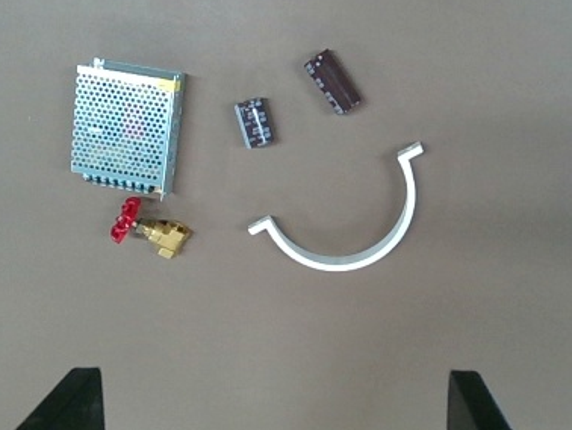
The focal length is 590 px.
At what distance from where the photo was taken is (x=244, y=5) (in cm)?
57.9

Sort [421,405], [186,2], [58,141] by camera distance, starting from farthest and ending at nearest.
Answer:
[421,405], [58,141], [186,2]

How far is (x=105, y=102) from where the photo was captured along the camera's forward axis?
58.6 cm

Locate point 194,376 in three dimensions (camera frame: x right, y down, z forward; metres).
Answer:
(-0.106, 0.187, 0.701)

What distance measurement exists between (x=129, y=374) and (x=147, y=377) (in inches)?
0.86

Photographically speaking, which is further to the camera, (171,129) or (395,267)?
(395,267)

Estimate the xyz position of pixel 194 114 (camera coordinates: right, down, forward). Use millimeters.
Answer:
(-96, -106, 615)

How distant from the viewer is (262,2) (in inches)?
22.68

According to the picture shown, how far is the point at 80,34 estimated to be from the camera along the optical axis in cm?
60.4

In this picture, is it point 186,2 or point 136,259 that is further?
point 136,259

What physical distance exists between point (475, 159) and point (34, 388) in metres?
0.579

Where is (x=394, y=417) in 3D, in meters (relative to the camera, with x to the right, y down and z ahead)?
(0.126, 0.234, 0.689)

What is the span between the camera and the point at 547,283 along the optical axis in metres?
0.626

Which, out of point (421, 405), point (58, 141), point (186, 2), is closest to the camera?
point (186, 2)

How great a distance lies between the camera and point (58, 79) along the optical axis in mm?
619

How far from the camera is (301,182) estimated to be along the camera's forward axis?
2.045 ft

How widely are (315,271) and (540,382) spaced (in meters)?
0.285

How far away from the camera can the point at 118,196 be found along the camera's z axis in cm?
64.9

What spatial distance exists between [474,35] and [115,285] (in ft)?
1.548

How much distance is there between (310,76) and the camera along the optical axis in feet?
1.891

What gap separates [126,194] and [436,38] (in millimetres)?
366

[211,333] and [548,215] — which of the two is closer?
[548,215]

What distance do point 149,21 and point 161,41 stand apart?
23mm
